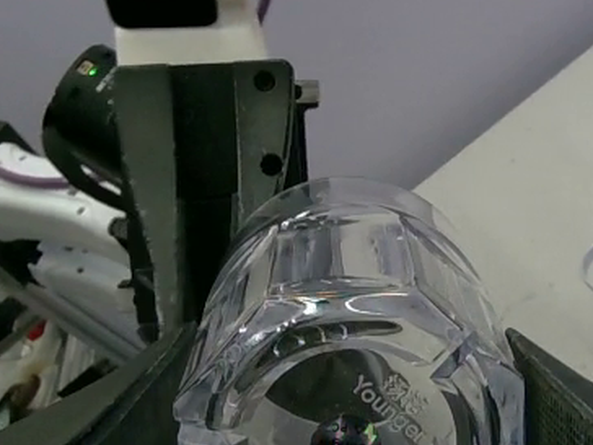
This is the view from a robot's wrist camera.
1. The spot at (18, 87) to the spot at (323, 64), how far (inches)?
roughly 12.7 inches
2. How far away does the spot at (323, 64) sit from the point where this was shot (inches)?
Looks like 29.3 inches.
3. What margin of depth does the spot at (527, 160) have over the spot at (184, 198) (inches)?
By about 17.5 inches.
